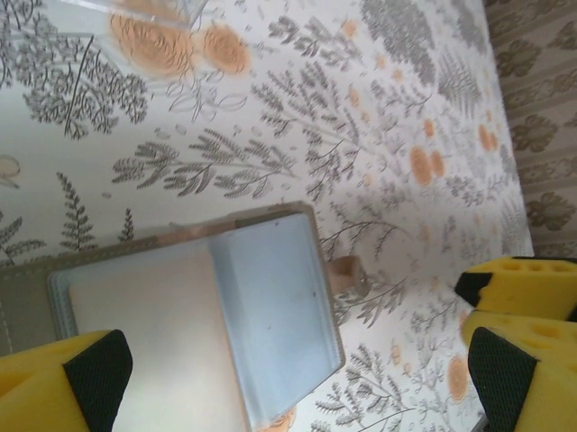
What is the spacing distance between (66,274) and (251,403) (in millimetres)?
99

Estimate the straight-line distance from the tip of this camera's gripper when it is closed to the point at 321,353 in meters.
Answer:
0.113

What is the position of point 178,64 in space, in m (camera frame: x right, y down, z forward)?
(-0.057, -0.077, 0.177)

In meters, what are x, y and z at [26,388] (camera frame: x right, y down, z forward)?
(-0.048, 0.031, 0.062)

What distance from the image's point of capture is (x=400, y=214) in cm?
30.1

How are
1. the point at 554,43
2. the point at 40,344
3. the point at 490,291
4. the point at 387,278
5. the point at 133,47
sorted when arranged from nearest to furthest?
the point at 40,344
the point at 133,47
the point at 490,291
the point at 387,278
the point at 554,43

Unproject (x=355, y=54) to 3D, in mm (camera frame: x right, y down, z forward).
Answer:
(54, -137, 294)

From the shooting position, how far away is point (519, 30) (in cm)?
62.7

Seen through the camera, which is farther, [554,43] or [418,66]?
[554,43]

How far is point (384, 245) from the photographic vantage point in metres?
0.277

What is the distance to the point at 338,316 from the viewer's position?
22.7 cm

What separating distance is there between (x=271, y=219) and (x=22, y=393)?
0.455 ft

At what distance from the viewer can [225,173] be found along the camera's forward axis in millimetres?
186

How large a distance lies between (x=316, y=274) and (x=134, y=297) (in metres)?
0.101

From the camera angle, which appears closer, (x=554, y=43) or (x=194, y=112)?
(x=194, y=112)

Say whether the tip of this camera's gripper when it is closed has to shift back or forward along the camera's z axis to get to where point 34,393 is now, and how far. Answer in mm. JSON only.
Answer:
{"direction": "back", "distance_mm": 32}

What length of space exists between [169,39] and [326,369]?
0.196m

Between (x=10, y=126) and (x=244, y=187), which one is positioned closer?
(x=10, y=126)

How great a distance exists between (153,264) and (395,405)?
0.678ft

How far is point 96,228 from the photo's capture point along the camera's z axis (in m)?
0.140

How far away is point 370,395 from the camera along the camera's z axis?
0.776ft

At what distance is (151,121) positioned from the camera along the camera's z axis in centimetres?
16.3

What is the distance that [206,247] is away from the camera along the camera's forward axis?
0.161 meters

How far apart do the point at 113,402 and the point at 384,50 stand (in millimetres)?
344

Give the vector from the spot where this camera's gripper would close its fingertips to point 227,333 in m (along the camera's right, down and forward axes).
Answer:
(-0.031, 0.019, 0.067)

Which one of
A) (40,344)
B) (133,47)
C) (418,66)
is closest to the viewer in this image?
(40,344)

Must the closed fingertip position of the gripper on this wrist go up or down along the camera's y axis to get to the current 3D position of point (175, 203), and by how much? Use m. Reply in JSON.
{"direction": "up", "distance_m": 0.040}
